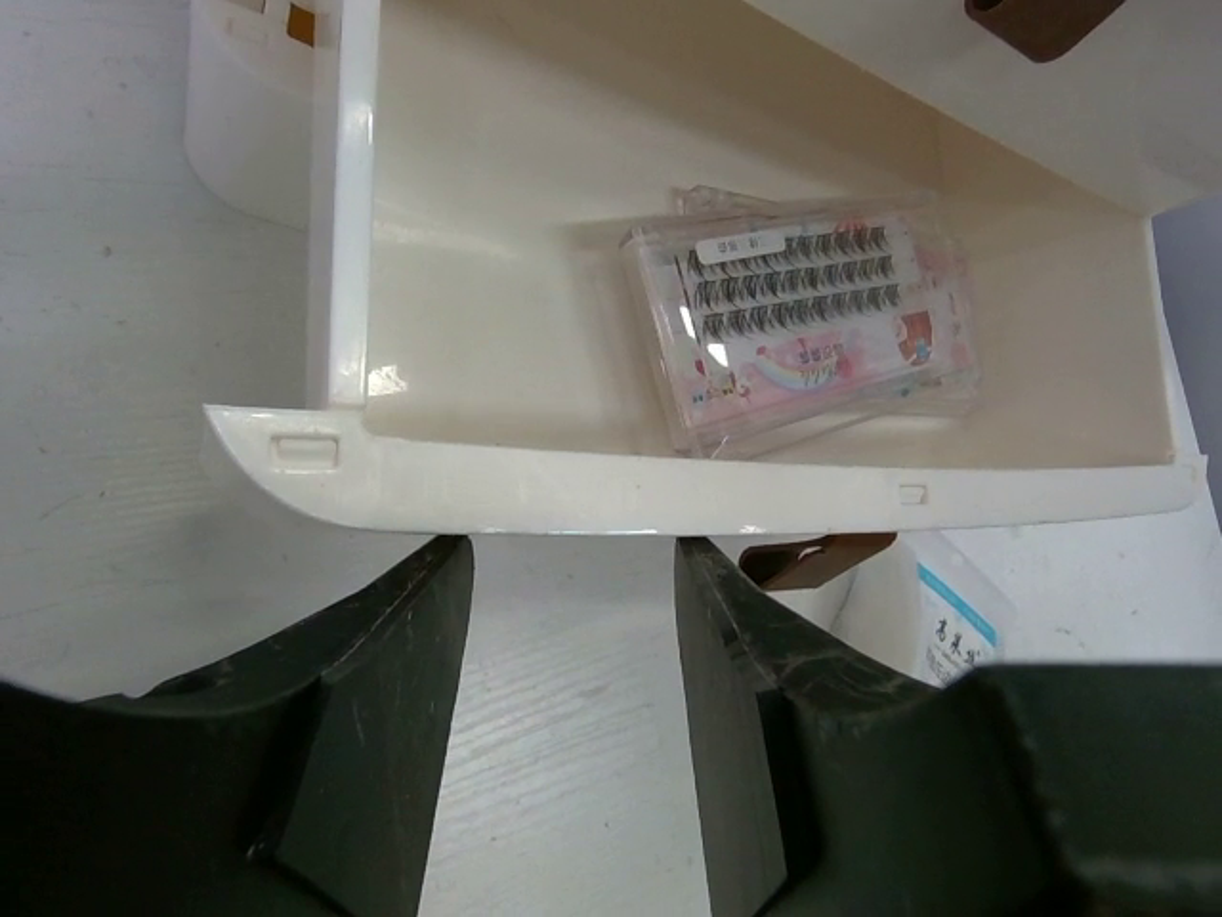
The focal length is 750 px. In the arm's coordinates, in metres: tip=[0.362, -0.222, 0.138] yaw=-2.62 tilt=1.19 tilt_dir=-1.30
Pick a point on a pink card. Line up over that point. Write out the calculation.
Pink card: at (812, 325)
Going straight down, the gripper lands at: (569, 550)
Error right in the image ≈ 0.090 m
Error up in the image ≈ 0.074 m
Image right, in the arm's axes = (cos(yaw), sin(yaw)) = (cos(-2.62), sin(-2.62)) = (-0.867, -0.498)
Image up, in the arm's axes = (-sin(yaw), cos(yaw)) = (0.498, -0.867)
Move = error right * image right + error up * image up = 0.090 * (-0.867, -0.498) + 0.074 * (0.498, -0.867) = (-0.041, -0.109) m
New position = tip + move = (0.362, -0.222) + (-0.041, -0.109) = (0.321, -0.331) m
Length of the move = sqrt((-0.041)^2 + (-0.109)^2) = 0.116 m
Already lined up (within 0.02 m)? 0.116 >= 0.02, so no
